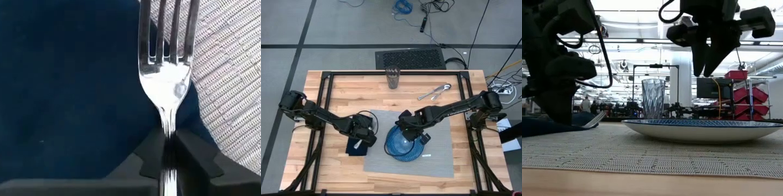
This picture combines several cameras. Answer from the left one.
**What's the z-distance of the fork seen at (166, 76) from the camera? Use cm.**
10.8

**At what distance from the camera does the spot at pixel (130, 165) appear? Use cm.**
6.4

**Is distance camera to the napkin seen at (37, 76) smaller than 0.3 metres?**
Yes.

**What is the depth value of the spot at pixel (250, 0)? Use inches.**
4.3

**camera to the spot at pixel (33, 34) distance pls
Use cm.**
10.9

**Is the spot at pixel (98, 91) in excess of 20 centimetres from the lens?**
No.

